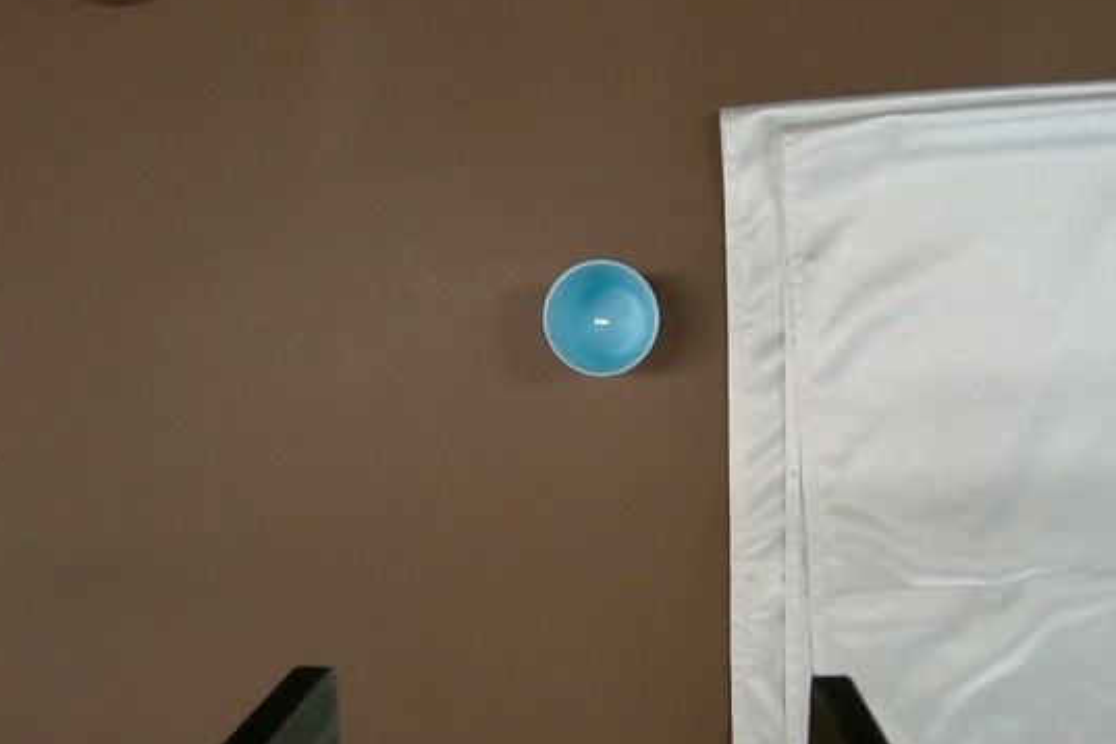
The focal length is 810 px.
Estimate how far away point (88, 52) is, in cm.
63.2
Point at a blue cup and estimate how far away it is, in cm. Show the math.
Pixel: (603, 314)
Edges: (600, 260), (600, 375)
Apparent size = 375 - 260 = 115 px
True size: about 8.4 cm
Depth = focal length * true size / apparent size = 810 * 8.4 / 115 = 59.2 cm
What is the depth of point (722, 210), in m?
0.604
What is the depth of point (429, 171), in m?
0.618
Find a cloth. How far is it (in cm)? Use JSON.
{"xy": [1004, 296], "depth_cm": 59.1}
